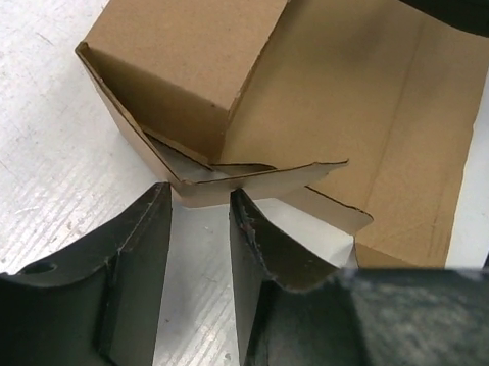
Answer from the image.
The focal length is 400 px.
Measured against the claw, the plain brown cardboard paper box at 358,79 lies right.
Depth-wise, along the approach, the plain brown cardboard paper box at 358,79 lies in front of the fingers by 0.11 m.
